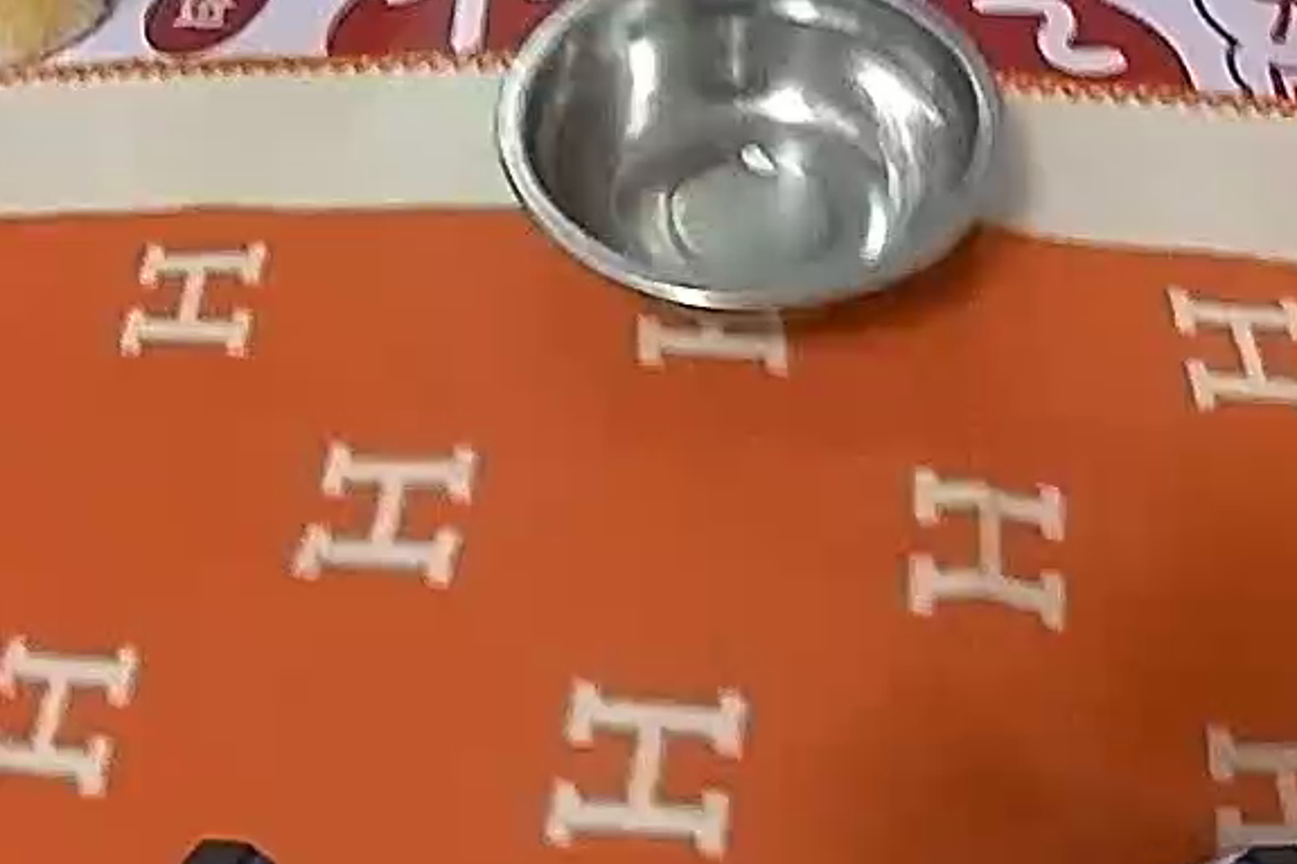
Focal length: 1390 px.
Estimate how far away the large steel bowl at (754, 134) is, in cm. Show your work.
Real span ~ 15.5 cm
Edge pixels: (501, 91), (1003, 184)
Span in the image = sqrt((1003 - 501)**2 + (184 - 91)**2) = 511 px
Distance = focal length * real span / span in the image = 1390 * 15.5 / 511 = 42.2 cm
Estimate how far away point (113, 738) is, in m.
0.360
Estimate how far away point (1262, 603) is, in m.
0.380
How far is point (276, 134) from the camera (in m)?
0.476
